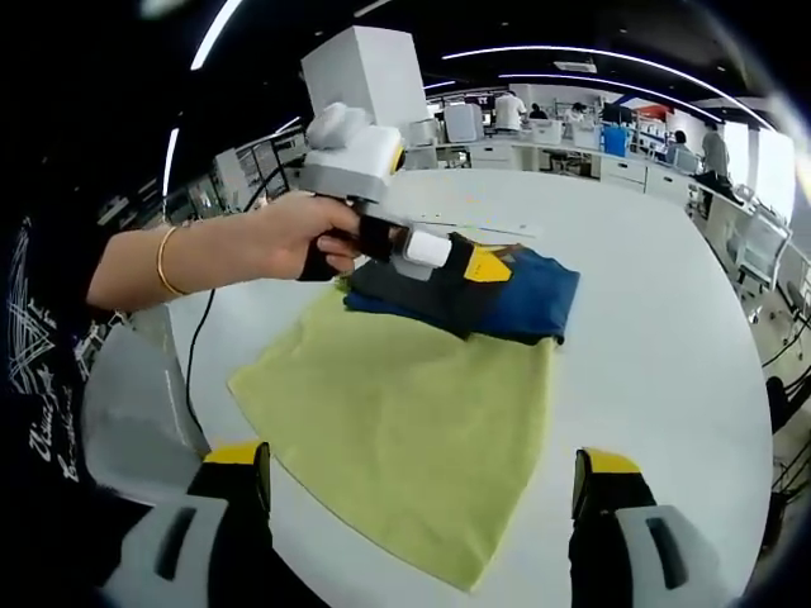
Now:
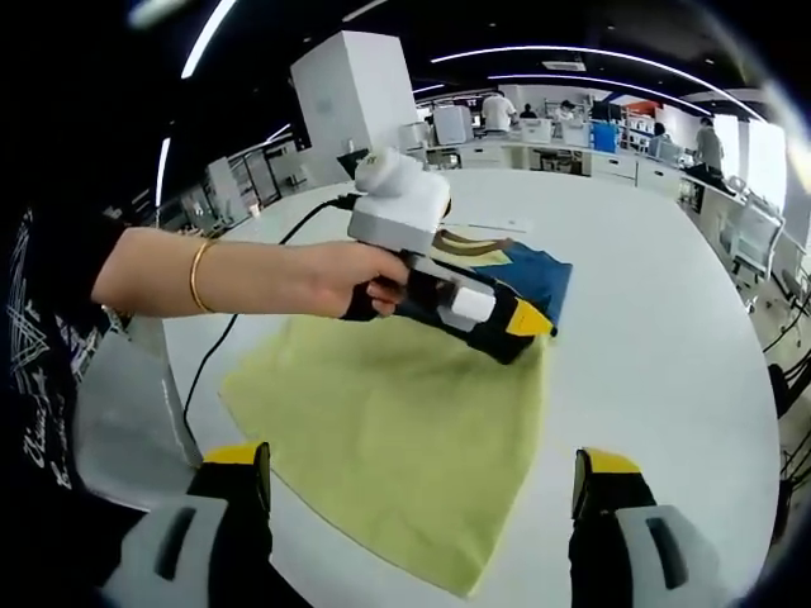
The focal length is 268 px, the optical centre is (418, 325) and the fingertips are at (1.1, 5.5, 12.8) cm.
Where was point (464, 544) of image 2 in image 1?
[470, 542]
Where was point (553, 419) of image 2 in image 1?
[557, 425]
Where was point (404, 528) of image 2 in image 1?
[414, 526]
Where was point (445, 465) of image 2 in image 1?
[453, 466]
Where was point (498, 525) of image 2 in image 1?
[502, 524]
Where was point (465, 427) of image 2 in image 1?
[472, 430]
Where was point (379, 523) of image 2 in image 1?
[390, 521]
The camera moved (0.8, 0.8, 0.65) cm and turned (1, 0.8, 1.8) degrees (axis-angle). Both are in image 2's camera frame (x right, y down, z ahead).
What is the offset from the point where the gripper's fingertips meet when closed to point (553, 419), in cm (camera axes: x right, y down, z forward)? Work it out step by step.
Match in image 1: (557, 425)
Lens distortion: too large to triangulate
Depth ≈ 18.4 cm
Right of the camera ≈ 10.6 cm
Down from the camera ≈ 7.5 cm
From the fingertips = (right, down, depth) − fingertips = (10.6, 7.5, 18.4) − (1.1, 5.5, 12.8) = (9.5, 2.0, 5.6) cm
Between the fingers? no
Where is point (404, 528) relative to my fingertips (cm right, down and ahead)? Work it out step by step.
Match in image 1: (414, 526)
Lens distortion: too large to triangulate
Depth ≈ 14.5 cm
Right of the camera ≈ -1.0 cm
Down from the camera ≈ 14.0 cm
From the fingertips = (right, down, depth) − fingertips = (-1.0, 14.0, 14.5) − (1.1, 5.5, 12.8) = (-2.1, 8.5, 1.7) cm
Between the fingers? no
